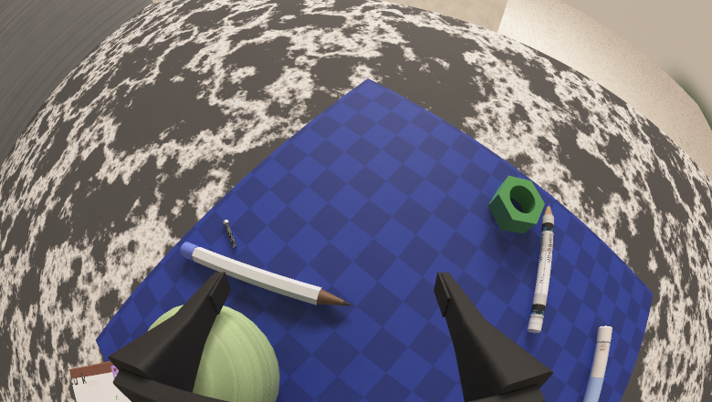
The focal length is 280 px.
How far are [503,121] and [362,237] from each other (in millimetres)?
161

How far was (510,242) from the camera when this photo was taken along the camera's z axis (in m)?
0.160

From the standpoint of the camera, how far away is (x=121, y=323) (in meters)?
0.130

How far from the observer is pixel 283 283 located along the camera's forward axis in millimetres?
140

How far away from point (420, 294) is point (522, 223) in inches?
3.08

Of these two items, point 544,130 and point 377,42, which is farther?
point 377,42

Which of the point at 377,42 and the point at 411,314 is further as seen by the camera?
the point at 377,42

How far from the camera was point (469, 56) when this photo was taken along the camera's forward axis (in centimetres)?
25.6

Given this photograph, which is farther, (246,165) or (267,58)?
(267,58)

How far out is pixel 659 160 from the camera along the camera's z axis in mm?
201

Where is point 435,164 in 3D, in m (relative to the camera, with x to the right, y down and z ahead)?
(0.056, -0.026, 0.187)

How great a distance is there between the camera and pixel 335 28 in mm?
278

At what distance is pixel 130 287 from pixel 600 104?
513 mm

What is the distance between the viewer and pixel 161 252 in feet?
0.514

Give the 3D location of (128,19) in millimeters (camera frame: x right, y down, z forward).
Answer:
(-561, -452, 407)

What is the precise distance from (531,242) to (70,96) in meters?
0.669

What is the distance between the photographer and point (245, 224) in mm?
166
